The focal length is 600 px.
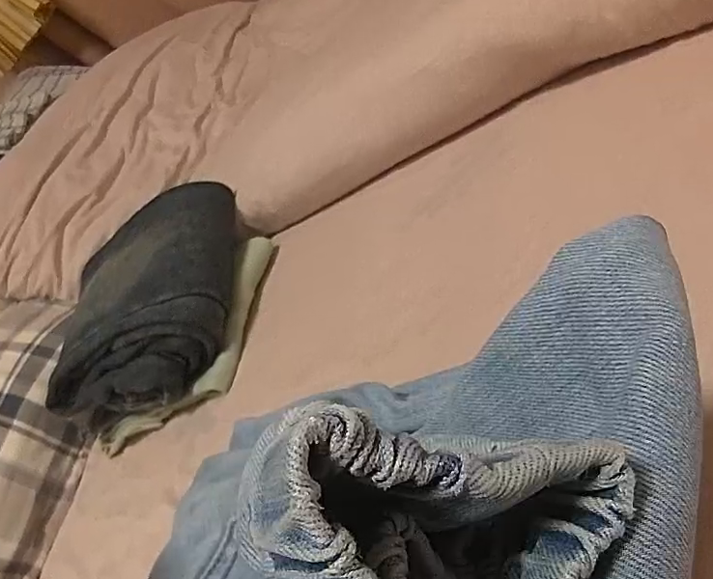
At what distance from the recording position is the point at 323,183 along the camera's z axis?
1.662ft

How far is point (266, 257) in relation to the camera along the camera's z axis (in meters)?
0.538

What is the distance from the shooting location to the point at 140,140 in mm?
853

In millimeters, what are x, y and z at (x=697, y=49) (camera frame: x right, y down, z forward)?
(199, -158, 299)

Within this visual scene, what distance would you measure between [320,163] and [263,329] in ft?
0.483

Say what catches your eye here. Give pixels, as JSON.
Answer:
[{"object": "folded pants", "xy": [621, 388]}]

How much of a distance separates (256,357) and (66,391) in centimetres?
19.6

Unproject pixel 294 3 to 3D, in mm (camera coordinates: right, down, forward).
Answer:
(-93, -471, 888)

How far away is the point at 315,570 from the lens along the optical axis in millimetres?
69

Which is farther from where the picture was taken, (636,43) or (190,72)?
(190,72)

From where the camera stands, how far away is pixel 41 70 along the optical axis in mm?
1206

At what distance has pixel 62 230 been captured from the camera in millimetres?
778

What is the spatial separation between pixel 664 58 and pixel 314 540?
362 millimetres

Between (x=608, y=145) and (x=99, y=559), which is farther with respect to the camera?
(x=99, y=559)

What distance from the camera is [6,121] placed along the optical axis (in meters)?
1.070

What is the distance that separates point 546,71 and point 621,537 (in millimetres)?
366

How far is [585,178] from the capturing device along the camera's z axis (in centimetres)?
30.5

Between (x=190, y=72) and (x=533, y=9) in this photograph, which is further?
(x=190, y=72)
